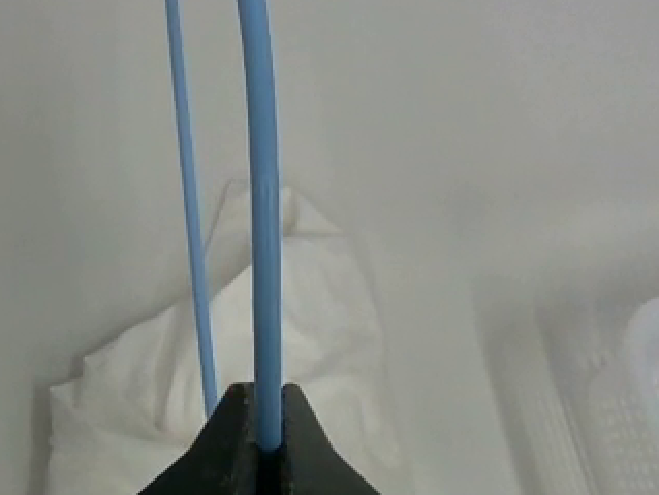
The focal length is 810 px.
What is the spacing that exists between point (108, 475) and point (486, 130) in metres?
0.368

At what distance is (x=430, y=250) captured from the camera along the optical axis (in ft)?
1.867

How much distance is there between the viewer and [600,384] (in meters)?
0.549

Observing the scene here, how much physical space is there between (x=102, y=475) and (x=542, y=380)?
0.304 m

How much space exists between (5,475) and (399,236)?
0.298 meters

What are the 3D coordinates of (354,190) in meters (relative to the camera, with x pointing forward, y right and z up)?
(0.565, 0.016, 0.038)

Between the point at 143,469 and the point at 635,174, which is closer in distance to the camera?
the point at 143,469

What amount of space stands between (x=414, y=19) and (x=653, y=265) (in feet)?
0.846

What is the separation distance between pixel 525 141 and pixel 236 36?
0.228 m

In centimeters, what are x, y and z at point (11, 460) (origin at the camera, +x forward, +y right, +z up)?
(43.9, -18.1, -12.2)

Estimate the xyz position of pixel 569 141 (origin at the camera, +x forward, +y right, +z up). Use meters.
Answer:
(0.636, 0.181, 0.080)

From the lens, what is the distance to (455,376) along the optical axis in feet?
1.786

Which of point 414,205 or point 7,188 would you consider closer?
point 7,188

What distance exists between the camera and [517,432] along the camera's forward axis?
0.546 metres

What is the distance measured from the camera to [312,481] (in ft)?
0.312

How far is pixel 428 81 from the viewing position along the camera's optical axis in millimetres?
613

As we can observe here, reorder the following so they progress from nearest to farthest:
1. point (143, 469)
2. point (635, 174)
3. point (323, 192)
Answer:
1. point (143, 469)
2. point (323, 192)
3. point (635, 174)

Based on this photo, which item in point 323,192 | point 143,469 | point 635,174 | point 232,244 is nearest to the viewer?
point 143,469

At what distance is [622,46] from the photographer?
68.4 cm

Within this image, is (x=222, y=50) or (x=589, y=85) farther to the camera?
(x=589, y=85)

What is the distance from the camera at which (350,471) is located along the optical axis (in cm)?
10.0

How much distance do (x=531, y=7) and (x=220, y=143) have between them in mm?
289

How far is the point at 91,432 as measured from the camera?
17.40 inches
